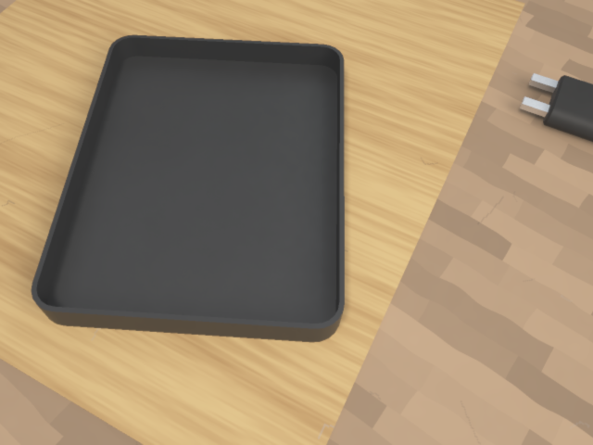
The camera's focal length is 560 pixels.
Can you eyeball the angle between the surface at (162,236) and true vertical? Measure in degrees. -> 90
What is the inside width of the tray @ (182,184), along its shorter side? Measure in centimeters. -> 13.6
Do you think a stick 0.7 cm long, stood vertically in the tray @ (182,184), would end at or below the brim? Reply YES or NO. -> YES
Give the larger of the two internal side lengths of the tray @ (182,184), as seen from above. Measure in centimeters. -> 17.7
